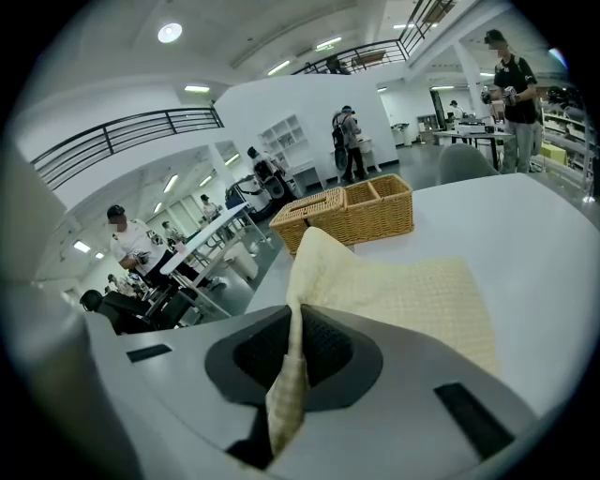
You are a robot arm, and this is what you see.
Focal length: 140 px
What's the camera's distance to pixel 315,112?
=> 102.4 inches.
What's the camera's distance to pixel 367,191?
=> 13.2 inches.
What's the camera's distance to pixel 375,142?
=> 105.5 inches.
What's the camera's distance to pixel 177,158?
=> 96.4 inches.
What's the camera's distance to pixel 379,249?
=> 10.2 inches.
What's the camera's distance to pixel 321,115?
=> 103.4 inches.
